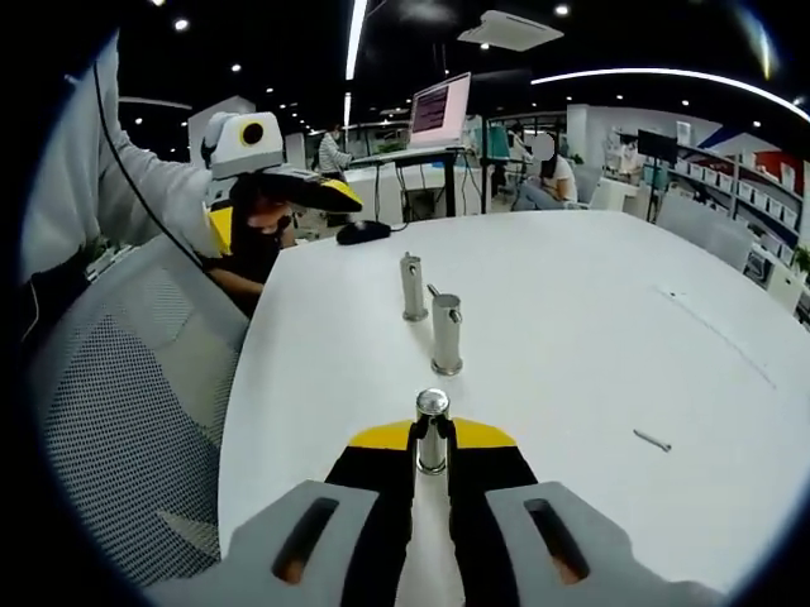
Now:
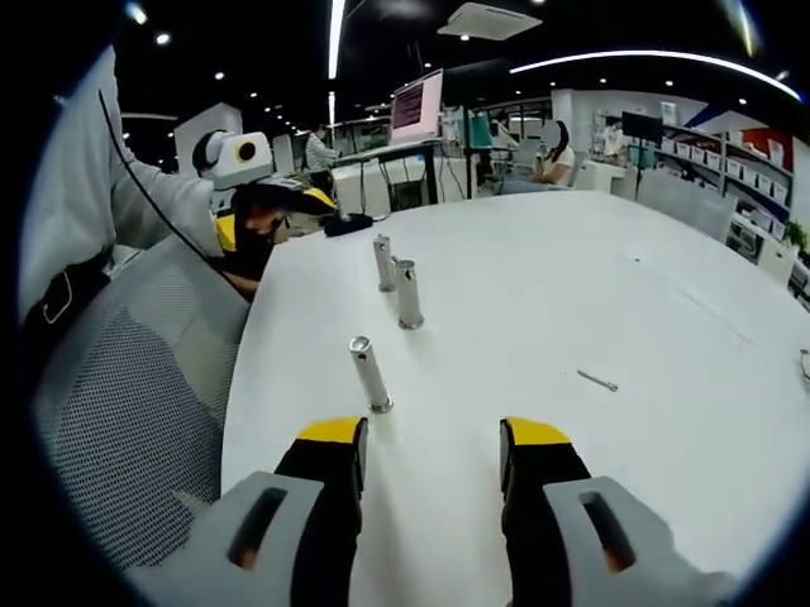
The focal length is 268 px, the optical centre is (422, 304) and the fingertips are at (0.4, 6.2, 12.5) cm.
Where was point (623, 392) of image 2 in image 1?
[676, 452]
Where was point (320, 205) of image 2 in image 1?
[342, 200]
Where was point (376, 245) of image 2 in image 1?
[404, 267]
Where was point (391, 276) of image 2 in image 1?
[419, 303]
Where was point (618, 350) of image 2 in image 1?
[667, 403]
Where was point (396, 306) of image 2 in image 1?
[428, 344]
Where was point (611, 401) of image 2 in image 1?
[666, 463]
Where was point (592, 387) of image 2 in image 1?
[648, 448]
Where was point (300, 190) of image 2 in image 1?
[317, 181]
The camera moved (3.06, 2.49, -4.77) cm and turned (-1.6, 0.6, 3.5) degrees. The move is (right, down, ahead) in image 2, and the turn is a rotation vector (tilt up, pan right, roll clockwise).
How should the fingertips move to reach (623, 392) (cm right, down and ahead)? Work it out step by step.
Same point in image 1: (676, 452)
Lens distortion: too large to triangulate
Depth: about 16.1 cm
Right of the camera: about 16.2 cm
Down from the camera: about 7.1 cm
From the fingertips = (right, down, depth) - fingertips = (16.2, 7.1, 16.1) - (0.4, 6.2, 12.5) = (15.8, 0.9, 3.6) cm
Would the fingertips close on that exact spot? no
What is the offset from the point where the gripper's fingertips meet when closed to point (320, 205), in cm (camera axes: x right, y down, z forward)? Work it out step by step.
Same point in image 1: (342, 200)
Lens distortion: too large to triangulate
Depth: about 25.3 cm
Right of the camera: about -10.6 cm
Down from the camera: about -10.4 cm
From the fingertips = (right, down, depth) - fingertips = (-10.6, -10.4, 25.3) - (0.4, 6.2, 12.5) = (-11.0, -16.6, 12.8) cm
Would the fingertips close on that exact spot? no
